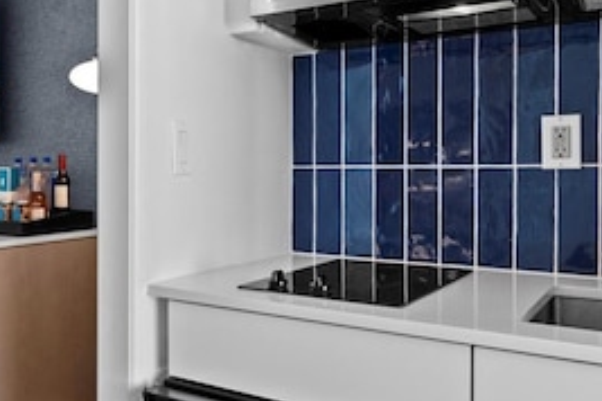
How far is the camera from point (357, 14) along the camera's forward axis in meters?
1.61

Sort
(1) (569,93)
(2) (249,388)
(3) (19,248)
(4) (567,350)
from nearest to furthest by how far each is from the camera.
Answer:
(4) (567,350)
(2) (249,388)
(1) (569,93)
(3) (19,248)

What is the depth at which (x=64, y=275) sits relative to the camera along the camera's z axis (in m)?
2.29

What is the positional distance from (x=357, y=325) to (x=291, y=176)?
2.66 feet

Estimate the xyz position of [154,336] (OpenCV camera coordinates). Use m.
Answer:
(-0.31, 0.29, 1.44)

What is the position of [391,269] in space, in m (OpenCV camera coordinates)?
(0.20, 0.16, 1.77)

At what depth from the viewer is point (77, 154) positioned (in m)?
2.65

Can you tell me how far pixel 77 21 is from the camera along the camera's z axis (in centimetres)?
261

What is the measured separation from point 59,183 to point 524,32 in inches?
63.8

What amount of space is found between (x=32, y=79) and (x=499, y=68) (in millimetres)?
1848

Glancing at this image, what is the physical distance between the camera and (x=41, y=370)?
7.23 ft

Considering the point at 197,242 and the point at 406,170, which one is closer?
the point at 197,242

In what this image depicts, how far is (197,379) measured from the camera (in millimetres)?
1414

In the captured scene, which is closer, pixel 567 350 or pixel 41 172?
pixel 567 350

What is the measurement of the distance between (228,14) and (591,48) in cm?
78

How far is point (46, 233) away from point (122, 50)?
1096 mm

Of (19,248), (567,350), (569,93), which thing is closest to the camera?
(567,350)

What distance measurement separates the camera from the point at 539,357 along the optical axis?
1150mm

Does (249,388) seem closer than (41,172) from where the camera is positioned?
Yes

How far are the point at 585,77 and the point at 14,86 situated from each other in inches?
83.6

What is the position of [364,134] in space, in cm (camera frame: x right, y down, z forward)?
(15, -17, 190)

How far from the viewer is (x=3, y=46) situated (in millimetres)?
2796

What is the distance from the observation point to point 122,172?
140 centimetres
